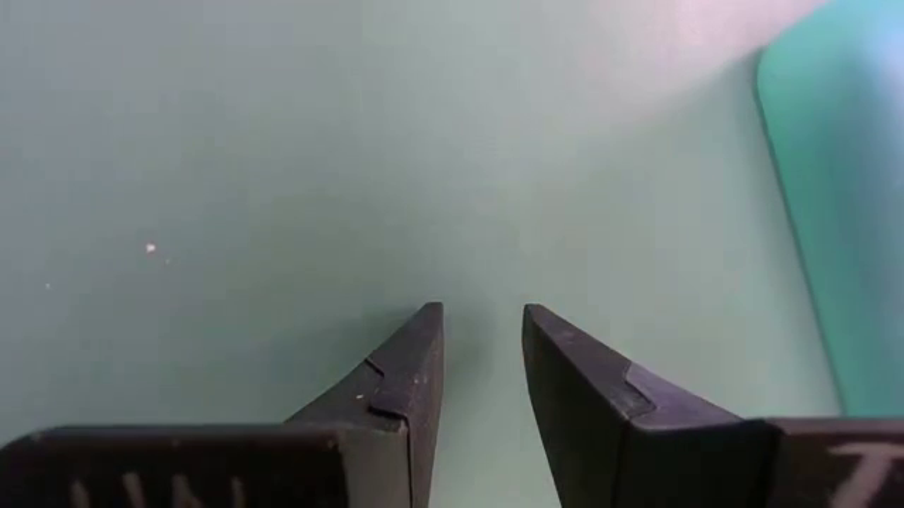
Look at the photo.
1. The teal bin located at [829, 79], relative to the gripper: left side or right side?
right
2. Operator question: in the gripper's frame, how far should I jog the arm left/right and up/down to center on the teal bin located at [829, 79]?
right: 9.3 cm, up: 5.7 cm
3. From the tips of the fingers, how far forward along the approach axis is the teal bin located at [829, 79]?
about 3.8 cm
